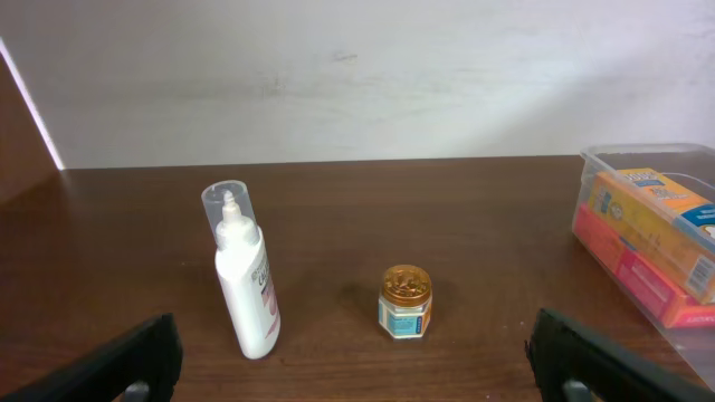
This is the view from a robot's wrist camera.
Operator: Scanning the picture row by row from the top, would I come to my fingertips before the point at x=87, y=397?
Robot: Yes.
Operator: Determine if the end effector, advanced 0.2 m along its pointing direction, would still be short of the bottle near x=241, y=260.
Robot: no
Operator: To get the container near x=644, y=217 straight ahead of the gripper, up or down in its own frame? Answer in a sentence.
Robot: Move down.
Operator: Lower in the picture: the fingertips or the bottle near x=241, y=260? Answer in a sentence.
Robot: In the picture, the fingertips appear lower than the bottle near x=241, y=260.
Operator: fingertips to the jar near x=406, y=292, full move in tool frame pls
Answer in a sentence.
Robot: The hand-frame displacement from the fingertips to the jar near x=406, y=292 is 0.037 m right, 0.114 m down and 0.151 m forward.
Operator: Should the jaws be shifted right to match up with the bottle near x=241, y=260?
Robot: no
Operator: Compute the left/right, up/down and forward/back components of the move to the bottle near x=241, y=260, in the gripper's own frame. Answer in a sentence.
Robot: Shift 0.077 m left, 0.069 m down and 0.127 m forward.
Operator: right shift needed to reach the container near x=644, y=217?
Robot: yes
